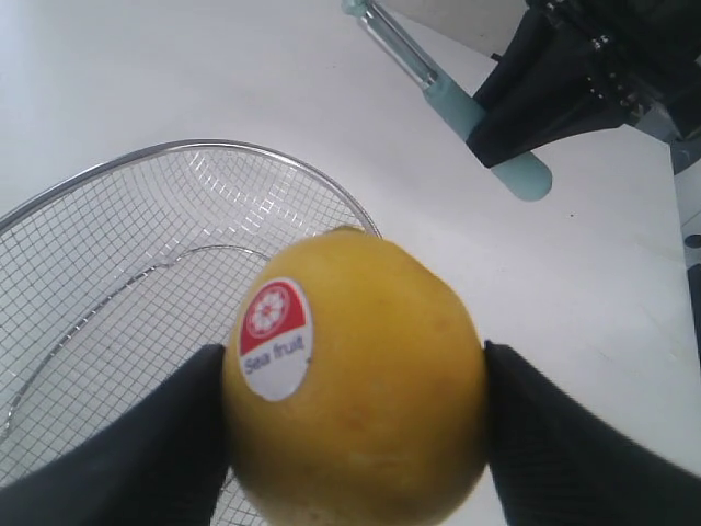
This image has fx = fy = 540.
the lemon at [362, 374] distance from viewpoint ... 9.3 cm.
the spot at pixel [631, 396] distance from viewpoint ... 42.2 cm.
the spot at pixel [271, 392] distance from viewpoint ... 9.5 cm.
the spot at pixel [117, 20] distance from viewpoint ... 52.1 cm.
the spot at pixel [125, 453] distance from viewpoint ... 7.6 cm.
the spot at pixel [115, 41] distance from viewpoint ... 50.2 cm.
